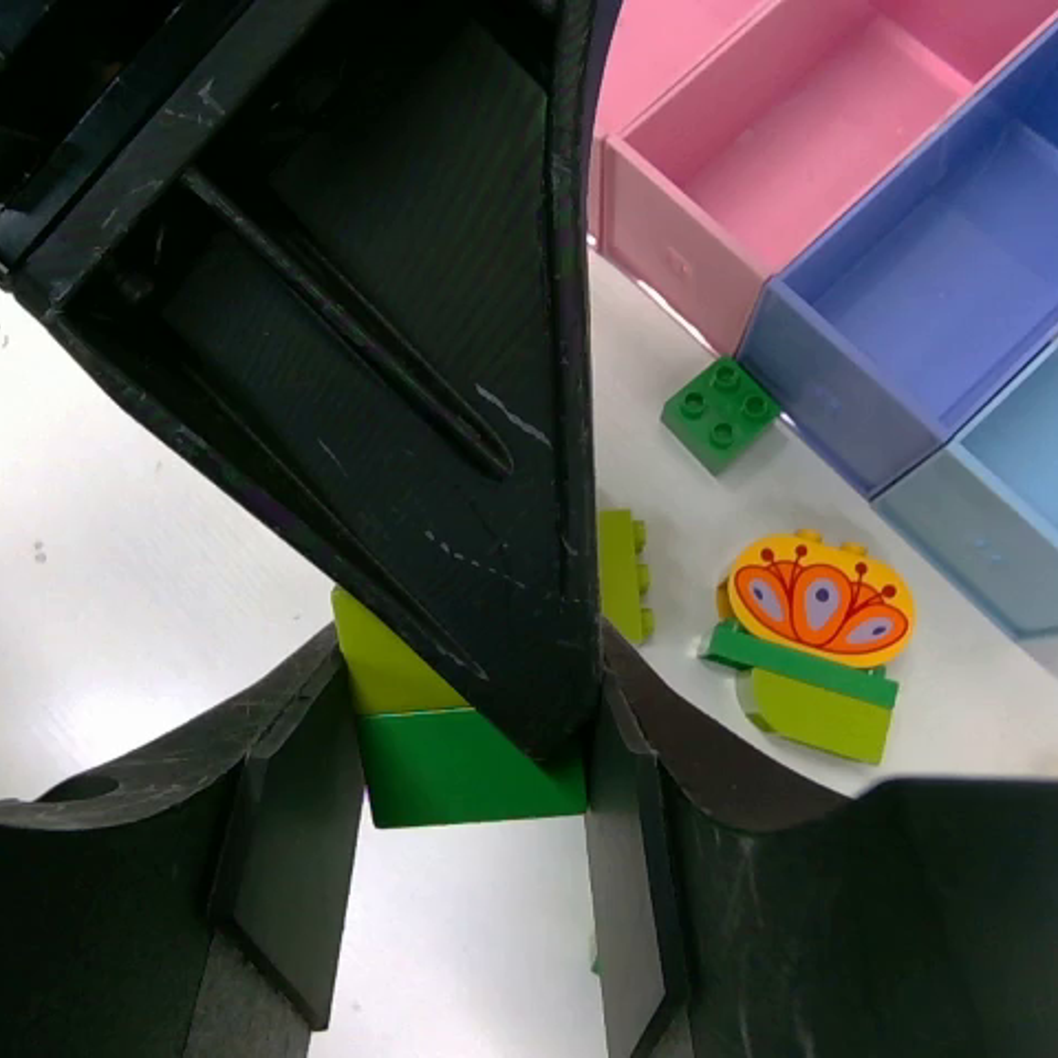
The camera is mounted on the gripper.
The answer for where the pink bin @ (805,109) is vertically in the image relative to the light blue bin @ (1041,530) is up.
from the camera's view, the light blue bin @ (1041,530) is, relative to the pink bin @ (805,109), on the right.
versus the pink bin @ (805,109), the light blue bin @ (1041,530) in camera depth: closer
